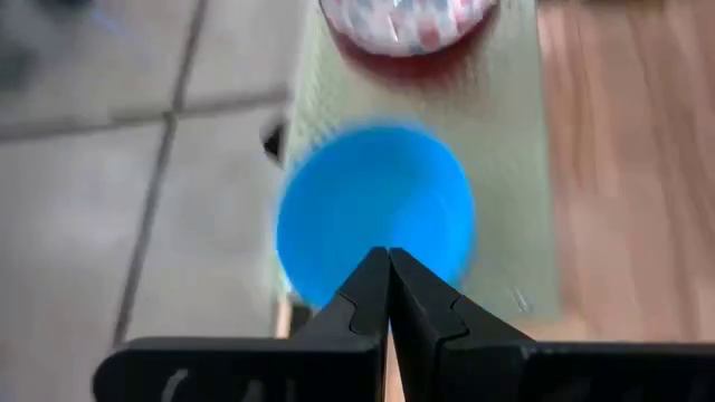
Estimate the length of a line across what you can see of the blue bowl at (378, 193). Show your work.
Actual span ≈ 11.9 cm
Edges: (277, 227), (470, 192)
Span in the image = √((470 − 277)² + (227 − 192)²) = 196 px
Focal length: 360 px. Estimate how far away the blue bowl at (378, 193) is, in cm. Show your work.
Depth = focal length × actual span ÷ span in the image = 360 × 11.9 ÷ 196 = 21.9 cm
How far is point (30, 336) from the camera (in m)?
1.692
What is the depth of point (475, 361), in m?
0.049
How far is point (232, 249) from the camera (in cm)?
144.5
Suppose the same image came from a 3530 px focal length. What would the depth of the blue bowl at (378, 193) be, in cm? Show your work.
Depth = focal length × actual span ÷ span in the image = 3530 × 11.9 ÷ 196 = 214.3 cm
